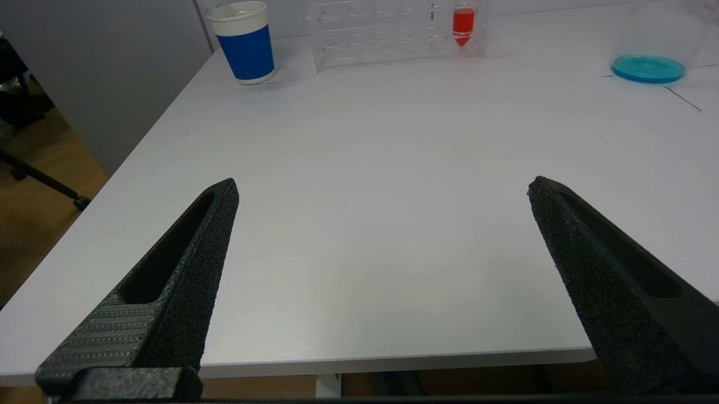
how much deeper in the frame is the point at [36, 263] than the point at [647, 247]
119.6 cm
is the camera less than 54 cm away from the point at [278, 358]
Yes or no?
yes
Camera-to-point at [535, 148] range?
33.7 cm
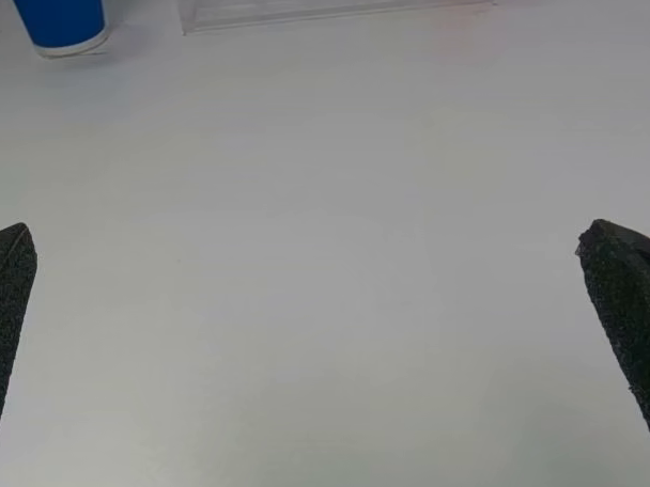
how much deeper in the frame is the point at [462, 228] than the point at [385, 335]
4.9 cm
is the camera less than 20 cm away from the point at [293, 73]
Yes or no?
no
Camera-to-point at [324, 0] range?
53.8 cm
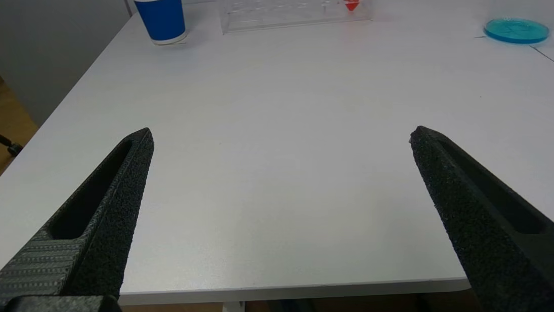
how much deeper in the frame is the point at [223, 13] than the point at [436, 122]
20.9 cm
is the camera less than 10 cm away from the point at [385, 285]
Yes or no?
no
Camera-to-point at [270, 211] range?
25.8 cm
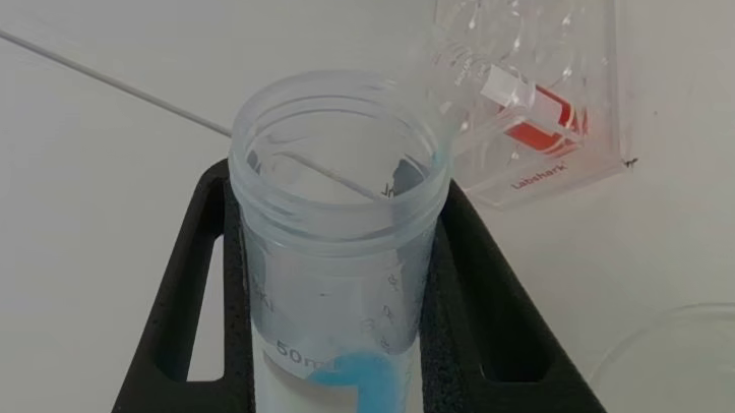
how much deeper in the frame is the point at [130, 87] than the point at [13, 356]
7.5 cm
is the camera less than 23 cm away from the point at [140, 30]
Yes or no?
no
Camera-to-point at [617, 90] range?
38.9 cm
